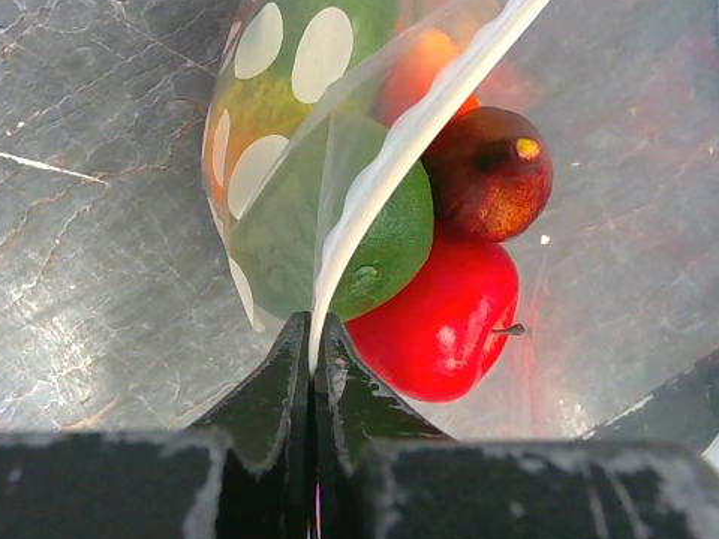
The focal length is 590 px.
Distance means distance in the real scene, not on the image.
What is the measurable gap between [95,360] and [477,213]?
0.21 meters

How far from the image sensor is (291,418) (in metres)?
0.09

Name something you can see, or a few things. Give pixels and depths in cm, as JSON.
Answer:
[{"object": "bright red fruit", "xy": [439, 322], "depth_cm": 22.8}]

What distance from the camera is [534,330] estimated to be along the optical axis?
40.6 centimetres

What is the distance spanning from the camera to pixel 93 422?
0.31 m

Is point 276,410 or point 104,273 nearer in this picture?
point 276,410

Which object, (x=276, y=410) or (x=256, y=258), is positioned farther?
(x=256, y=258)

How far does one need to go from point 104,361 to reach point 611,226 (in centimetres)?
34.1

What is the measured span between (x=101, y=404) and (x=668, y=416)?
410 millimetres

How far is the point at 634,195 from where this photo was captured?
421 millimetres

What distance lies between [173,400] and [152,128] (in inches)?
5.86

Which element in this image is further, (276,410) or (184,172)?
(184,172)

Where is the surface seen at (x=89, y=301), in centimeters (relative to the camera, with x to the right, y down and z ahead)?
(-14.1, 1.7, 29.7)

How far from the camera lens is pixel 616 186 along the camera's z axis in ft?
1.36

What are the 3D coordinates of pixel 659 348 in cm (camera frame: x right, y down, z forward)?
(22.4, 5.8, 45.2)

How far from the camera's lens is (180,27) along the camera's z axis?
29.2cm

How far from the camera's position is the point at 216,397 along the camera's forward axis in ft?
1.08

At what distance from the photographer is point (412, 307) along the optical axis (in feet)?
0.75
